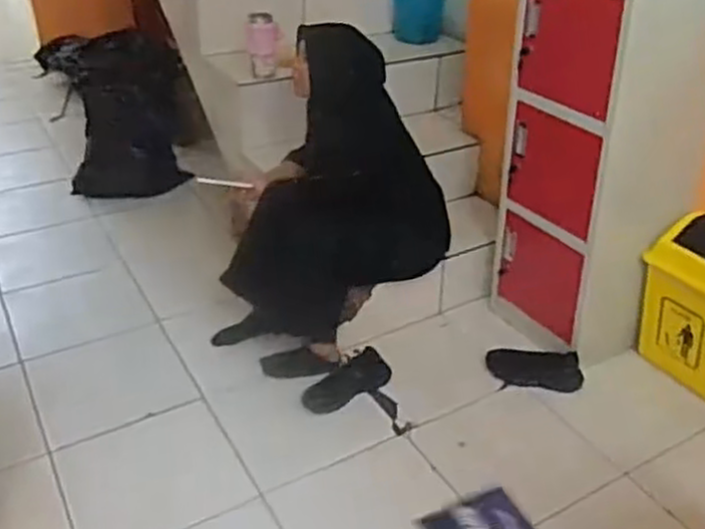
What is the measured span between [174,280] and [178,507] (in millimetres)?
848

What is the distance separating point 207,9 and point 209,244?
0.786 metres

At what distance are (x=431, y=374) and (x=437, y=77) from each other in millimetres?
1175

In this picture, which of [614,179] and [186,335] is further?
[186,335]

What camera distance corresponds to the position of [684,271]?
199.8 cm

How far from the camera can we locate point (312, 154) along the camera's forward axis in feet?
6.937

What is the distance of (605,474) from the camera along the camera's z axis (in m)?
1.838

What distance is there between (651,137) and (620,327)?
549 mm

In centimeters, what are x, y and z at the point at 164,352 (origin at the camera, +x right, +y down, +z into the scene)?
(-52.7, 24.3, 222.6)

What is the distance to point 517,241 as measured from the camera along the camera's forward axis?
2.206m

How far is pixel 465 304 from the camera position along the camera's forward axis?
227.7cm

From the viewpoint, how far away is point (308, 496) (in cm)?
185.9

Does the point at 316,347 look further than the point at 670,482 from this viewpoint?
Yes

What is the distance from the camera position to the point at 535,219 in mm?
2124

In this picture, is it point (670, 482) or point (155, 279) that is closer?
point (670, 482)

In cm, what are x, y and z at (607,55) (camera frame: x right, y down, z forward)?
(60.0, -49.2, 172.8)

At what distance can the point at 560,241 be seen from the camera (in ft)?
6.759

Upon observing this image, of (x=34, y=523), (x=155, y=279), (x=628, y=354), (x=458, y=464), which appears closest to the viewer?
(x=34, y=523)

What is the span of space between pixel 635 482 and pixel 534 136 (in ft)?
2.948

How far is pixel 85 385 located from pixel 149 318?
0.273 m

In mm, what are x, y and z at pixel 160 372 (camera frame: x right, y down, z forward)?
(-526, 293, 2183)

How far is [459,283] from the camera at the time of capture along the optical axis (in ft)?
7.455

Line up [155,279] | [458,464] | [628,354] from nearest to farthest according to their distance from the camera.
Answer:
[458,464]
[628,354]
[155,279]
